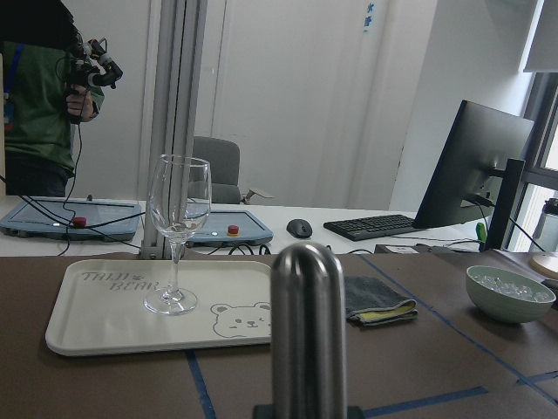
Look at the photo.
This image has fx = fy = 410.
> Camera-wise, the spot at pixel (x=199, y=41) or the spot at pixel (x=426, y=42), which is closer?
The spot at pixel (x=199, y=41).
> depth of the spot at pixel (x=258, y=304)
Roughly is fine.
About 0.58 m.
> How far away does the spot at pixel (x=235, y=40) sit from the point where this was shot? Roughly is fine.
About 2.51 m.
